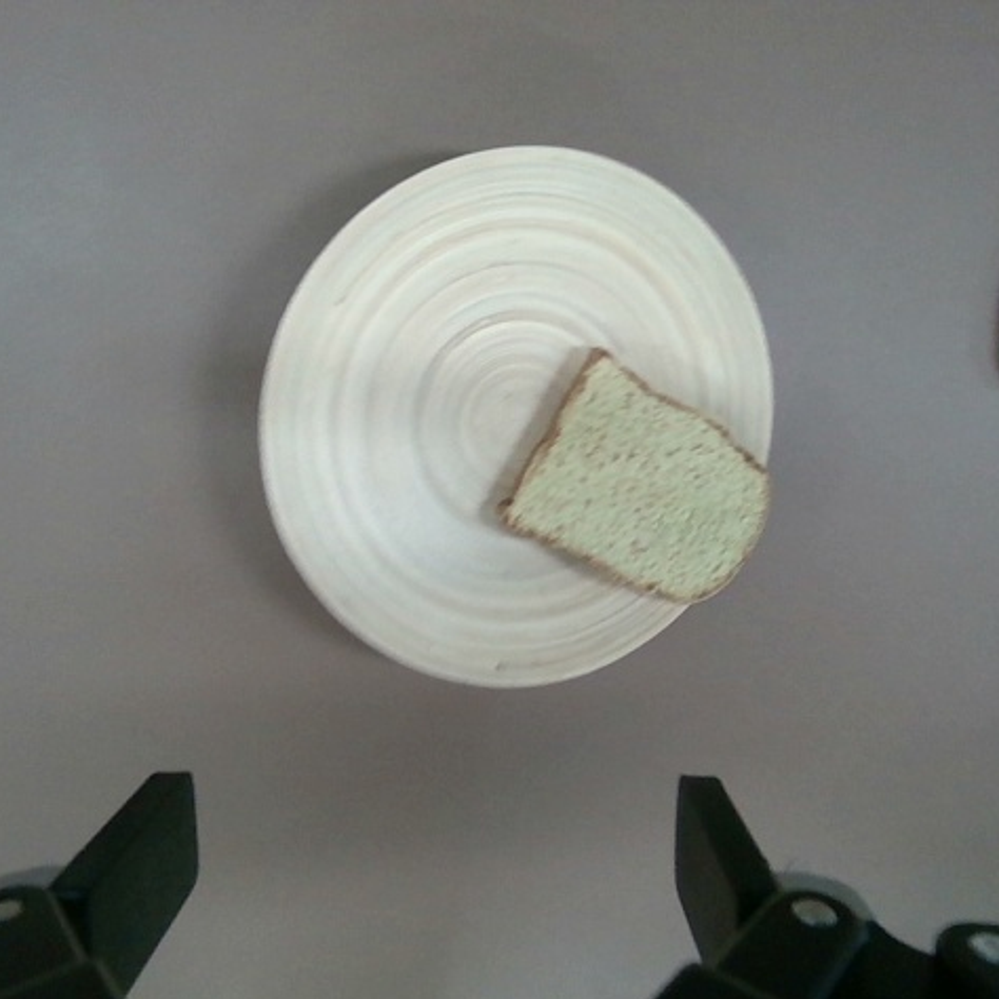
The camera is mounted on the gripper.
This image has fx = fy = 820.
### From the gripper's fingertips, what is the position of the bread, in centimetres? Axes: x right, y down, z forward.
(10.0, -8.0, 32.4)

